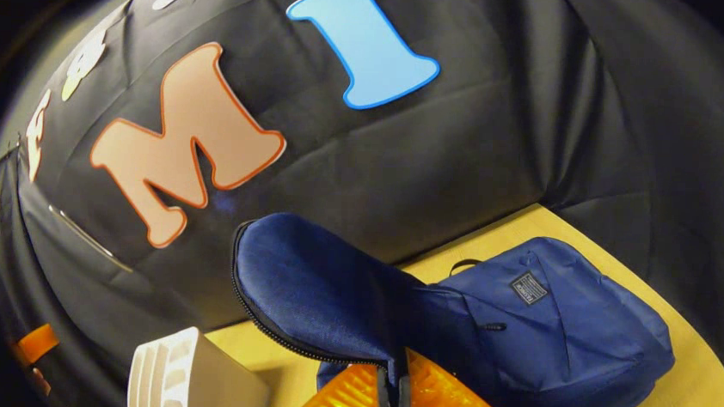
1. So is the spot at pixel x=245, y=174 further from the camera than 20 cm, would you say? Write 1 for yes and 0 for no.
1
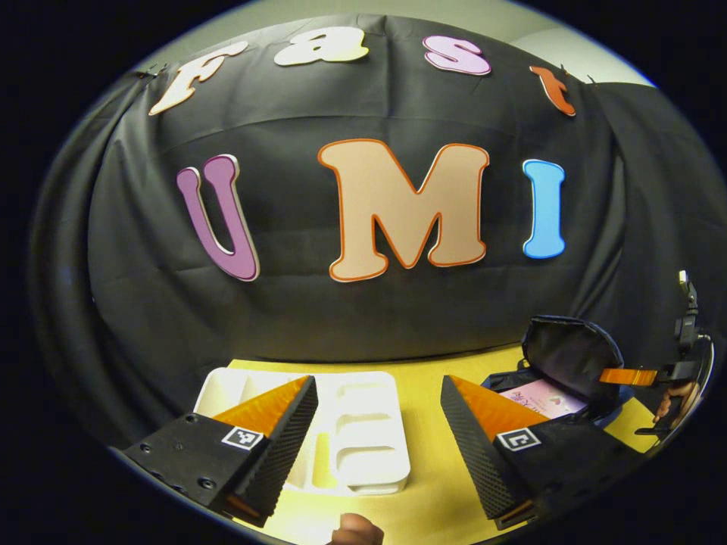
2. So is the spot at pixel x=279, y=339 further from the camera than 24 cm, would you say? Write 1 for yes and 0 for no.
1
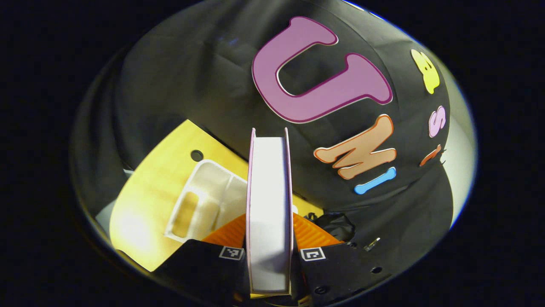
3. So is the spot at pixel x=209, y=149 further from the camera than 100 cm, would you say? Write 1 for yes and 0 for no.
0
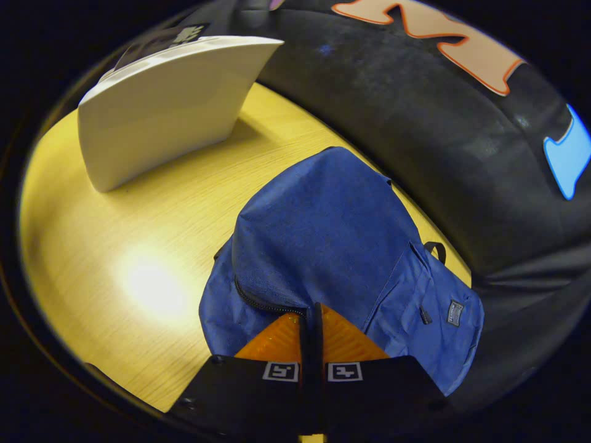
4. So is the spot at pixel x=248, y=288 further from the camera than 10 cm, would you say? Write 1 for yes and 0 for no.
1
